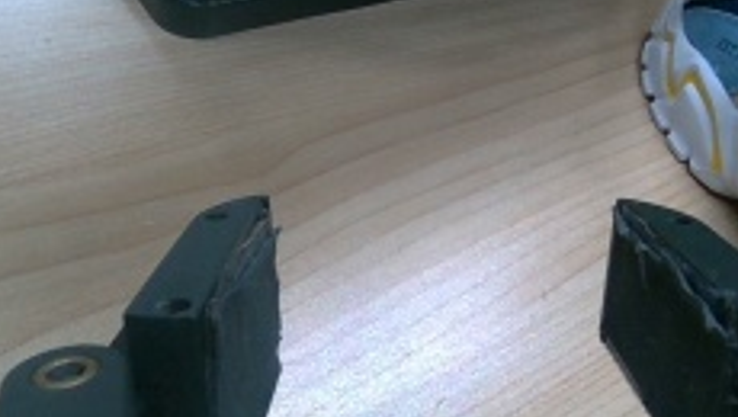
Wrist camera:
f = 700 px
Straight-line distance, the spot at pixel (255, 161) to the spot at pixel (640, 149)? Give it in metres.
0.142
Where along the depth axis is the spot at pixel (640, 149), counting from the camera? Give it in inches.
9.9
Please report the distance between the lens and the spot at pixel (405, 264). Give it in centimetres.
19.1
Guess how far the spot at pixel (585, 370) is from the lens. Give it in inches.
7.2
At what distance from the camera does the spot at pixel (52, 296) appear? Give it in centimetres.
15.9
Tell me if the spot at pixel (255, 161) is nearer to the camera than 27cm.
Yes.
